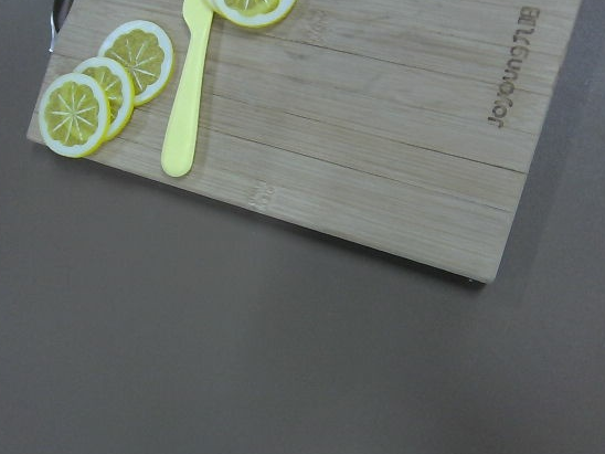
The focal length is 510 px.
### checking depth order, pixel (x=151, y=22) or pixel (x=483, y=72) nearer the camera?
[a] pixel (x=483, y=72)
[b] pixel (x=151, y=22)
[a]

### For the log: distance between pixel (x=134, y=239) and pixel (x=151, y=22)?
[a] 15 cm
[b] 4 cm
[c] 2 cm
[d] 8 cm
[a]

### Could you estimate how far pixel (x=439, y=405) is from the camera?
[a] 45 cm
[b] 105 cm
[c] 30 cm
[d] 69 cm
[c]

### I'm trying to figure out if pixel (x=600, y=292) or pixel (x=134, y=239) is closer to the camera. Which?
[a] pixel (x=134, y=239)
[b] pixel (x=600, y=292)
[b]

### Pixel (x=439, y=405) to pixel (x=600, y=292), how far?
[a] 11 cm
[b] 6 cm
[a]

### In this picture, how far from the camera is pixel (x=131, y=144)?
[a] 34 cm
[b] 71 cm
[a]

